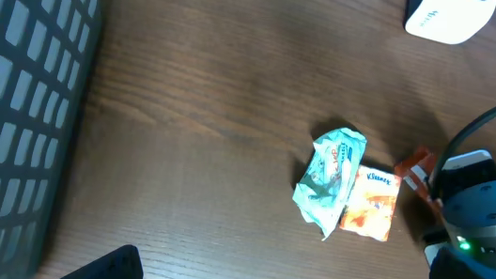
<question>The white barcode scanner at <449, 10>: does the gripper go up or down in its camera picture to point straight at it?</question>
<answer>up</answer>
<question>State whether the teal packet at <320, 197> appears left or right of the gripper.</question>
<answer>right</answer>
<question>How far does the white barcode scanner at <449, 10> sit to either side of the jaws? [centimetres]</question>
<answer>right: 18.8 cm</answer>
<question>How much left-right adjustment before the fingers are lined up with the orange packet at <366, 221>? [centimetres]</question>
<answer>right: 8.8 cm</answer>
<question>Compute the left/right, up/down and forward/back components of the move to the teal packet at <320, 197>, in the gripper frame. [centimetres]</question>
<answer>right: 3.7 cm, then down: 10.0 cm, then forward: 18.8 cm</answer>
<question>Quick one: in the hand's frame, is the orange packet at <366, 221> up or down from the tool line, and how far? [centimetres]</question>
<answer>down: 13.2 cm</answer>
